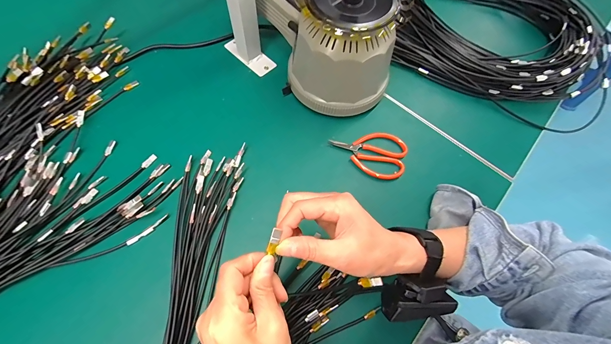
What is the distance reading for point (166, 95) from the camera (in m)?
0.453

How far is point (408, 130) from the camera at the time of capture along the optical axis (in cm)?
44.9

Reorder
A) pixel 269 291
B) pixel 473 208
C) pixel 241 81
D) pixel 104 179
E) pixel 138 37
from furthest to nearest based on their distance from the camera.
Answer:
pixel 138 37, pixel 241 81, pixel 104 179, pixel 473 208, pixel 269 291

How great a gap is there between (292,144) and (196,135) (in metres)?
0.148

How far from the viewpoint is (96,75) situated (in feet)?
1.457

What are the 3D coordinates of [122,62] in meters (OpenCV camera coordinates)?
(-0.309, -0.184, 0.466)

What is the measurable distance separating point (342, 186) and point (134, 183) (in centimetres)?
29.3

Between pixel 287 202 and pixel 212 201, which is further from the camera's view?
pixel 212 201

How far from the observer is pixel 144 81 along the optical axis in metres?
0.462

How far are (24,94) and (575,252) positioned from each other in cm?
73.7

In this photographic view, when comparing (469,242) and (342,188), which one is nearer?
(469,242)

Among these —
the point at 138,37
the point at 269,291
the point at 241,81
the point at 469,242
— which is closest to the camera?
the point at 269,291

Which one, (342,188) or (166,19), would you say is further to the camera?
(166,19)

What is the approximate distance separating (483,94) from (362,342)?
16.71 inches

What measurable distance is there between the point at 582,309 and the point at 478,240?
0.088m

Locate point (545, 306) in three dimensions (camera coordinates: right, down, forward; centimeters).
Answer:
(22.2, 12.4, 25.6)

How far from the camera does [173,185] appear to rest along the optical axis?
38.4 cm

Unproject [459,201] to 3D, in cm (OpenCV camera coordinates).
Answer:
(19.7, 3.8, 35.5)

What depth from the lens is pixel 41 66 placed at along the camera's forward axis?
0.442m

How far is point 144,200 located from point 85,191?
87mm

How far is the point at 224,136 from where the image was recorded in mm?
426

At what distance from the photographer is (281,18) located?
421 millimetres

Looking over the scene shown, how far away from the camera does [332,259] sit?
228 millimetres
